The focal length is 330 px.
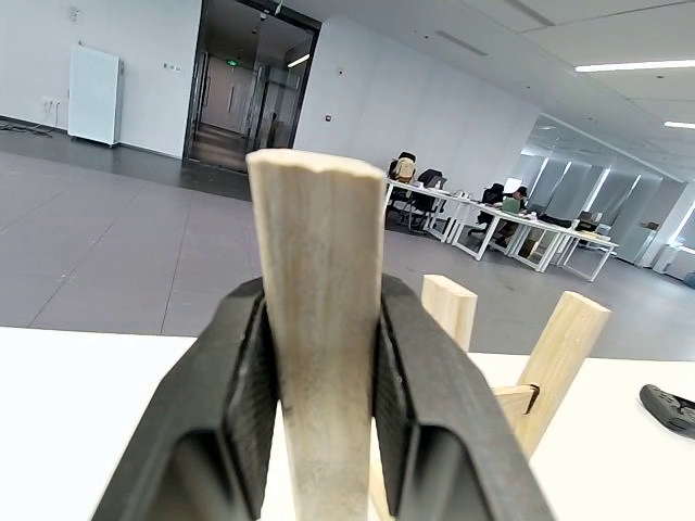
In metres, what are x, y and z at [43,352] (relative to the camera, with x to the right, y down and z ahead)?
(-0.343, 0.090, 0.376)

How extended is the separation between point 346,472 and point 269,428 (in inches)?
1.04

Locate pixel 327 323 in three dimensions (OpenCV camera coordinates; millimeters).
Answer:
(-3, 10, 69)

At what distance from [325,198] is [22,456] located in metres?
0.376

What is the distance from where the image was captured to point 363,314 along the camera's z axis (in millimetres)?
69

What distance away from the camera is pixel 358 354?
0.073 meters

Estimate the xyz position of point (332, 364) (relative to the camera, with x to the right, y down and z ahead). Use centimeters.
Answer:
(-0.2, 2.0, 7.4)

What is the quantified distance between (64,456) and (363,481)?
32.6 cm

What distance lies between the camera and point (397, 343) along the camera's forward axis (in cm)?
6.3

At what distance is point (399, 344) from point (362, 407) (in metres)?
0.027

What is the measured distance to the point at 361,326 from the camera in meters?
0.070

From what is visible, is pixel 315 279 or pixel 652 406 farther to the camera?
pixel 652 406

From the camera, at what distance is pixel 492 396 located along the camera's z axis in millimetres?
55

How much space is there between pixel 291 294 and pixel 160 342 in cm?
45.3

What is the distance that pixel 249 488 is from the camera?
0.206 feet

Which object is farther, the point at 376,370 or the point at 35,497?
the point at 35,497

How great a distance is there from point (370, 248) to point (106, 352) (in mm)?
457

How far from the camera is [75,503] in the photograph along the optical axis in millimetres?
252

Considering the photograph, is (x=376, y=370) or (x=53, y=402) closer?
(x=376, y=370)

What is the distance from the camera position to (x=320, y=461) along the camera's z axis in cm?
8.4

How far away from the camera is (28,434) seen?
0.943 ft

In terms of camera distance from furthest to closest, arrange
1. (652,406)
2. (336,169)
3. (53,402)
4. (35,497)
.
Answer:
(652,406) > (53,402) > (35,497) > (336,169)

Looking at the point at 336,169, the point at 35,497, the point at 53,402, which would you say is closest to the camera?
the point at 336,169
